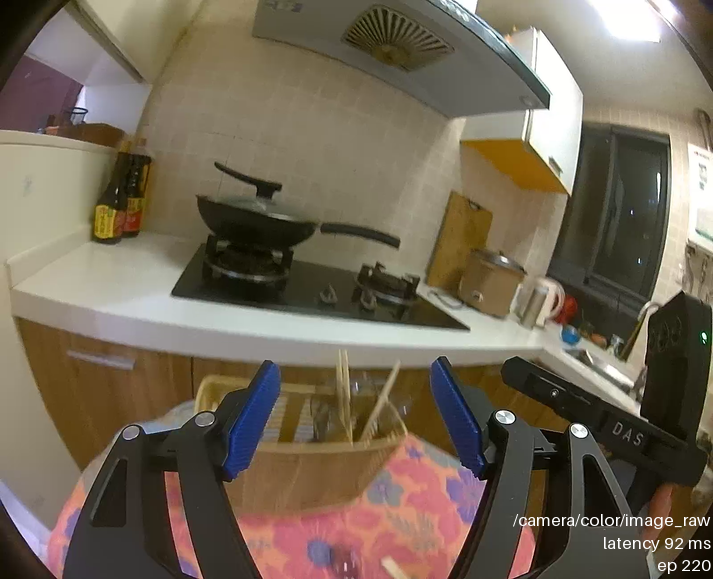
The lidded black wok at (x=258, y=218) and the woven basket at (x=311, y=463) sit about 44.8 cm from each other.
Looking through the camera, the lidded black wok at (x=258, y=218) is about 49.9 cm away.
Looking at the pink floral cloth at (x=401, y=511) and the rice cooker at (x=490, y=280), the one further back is the rice cooker.
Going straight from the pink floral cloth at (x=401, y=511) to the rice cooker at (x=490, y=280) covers 92.4 cm.
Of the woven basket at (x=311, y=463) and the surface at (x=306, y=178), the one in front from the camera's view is the woven basket at (x=311, y=463).
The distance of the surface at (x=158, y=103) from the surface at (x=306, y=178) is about 63.1 cm.
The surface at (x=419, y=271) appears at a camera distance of 122.9 cm.
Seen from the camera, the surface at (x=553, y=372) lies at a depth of 76.2 cm.
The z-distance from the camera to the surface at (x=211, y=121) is 67.5 cm.
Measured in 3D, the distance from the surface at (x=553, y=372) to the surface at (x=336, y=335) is 81.6 cm.
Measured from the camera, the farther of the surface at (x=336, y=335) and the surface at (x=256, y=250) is the surface at (x=256, y=250).
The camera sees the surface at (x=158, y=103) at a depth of 55.8 cm.
